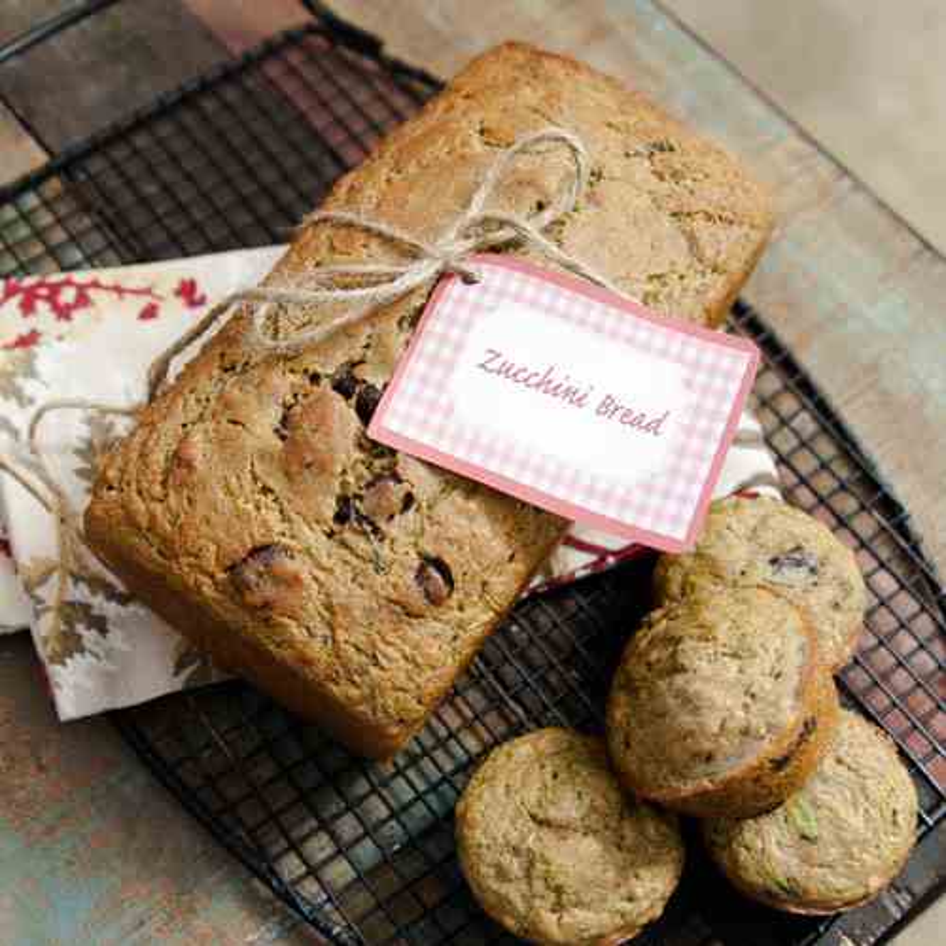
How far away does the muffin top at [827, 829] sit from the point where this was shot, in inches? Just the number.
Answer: 21.4
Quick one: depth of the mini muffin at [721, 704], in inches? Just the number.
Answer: 20.4
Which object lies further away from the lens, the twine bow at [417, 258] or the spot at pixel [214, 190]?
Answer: spot at pixel [214, 190]
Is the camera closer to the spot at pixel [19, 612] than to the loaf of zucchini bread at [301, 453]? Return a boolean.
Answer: False
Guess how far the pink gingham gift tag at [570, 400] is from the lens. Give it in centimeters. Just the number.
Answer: 52.0
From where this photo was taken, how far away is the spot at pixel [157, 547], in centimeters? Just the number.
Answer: 52.2
